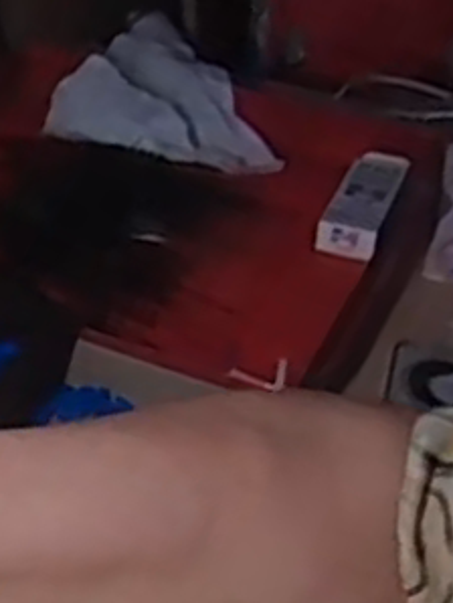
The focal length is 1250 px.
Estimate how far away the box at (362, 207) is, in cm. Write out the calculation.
Opposite edges: (381, 152), (338, 256)
Actual span: about 8.2 cm
Span in the image = sqrt((381 - 338)^2 + (256 - 152)^2) = 113 px
Distance = focal length * actual span / span in the image = 1250 * 8.2 / 113 = 90.7 cm
